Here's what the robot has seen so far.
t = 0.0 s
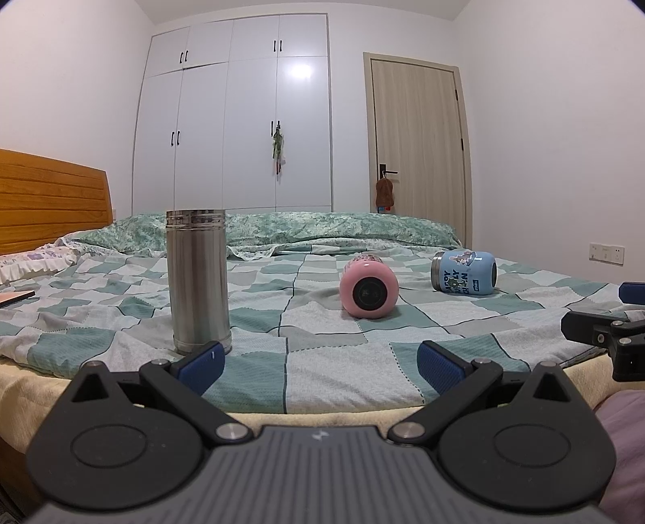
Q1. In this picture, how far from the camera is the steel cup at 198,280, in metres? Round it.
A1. 0.3 m

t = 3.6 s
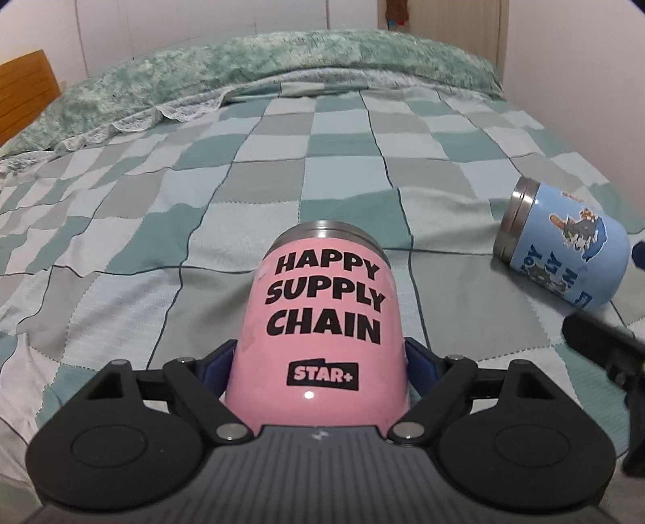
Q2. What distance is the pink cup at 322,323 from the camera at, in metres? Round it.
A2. 0.1 m

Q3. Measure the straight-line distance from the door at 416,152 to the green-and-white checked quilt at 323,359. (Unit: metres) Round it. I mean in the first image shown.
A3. 2.4 m

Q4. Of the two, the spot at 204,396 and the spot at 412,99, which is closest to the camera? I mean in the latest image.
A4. the spot at 204,396

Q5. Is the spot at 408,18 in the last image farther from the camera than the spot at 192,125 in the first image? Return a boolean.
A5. false

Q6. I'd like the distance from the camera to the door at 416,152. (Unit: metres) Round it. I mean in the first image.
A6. 2.3 m

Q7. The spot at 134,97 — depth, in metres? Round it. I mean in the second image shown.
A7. 0.7 m

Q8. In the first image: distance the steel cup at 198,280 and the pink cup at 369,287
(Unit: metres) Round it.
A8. 0.2 m

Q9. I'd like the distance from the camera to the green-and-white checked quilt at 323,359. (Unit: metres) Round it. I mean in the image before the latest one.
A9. 0.3 m

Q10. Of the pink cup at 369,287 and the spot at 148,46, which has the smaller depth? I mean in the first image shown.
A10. the pink cup at 369,287

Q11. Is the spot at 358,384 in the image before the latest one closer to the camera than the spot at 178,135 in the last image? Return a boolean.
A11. true

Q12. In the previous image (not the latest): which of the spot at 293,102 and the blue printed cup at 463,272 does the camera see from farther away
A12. the spot at 293,102

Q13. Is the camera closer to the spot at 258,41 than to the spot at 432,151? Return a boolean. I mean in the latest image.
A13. false

